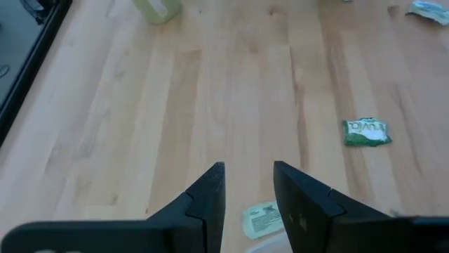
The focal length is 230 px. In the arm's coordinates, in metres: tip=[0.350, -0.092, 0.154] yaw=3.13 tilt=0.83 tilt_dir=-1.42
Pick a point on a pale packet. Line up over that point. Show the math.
Pale packet: at (261, 218)
Going straight down, the gripper lands at: (261, 210)
Gap right in the image ≈ -0.001 m
Gap up in the image ≈ -0.007 m
Image right, in the arm's axes = (cos(yaw), sin(yaw)) = (cos(3.13), sin(3.13)) = (-1.000, 0.012)
Image up, in the arm's axes = (-sin(yaw), cos(yaw)) = (-0.012, -1.000)
Move = gap right × image right + gap up × image up = -0.001 × (-1.000, 0.012) + (-0.007) × (-0.012, -1.000) = (0.001, 0.007) m
Goal = tip + move = (0.350, -0.092) + (0.001, 0.007) = (0.351, -0.085) m
Distance to move = √(0.001² + 0.007²) = 0.007 m
Lined up before moving (within 0.02 m)? 0.007 < 0.02, so yes
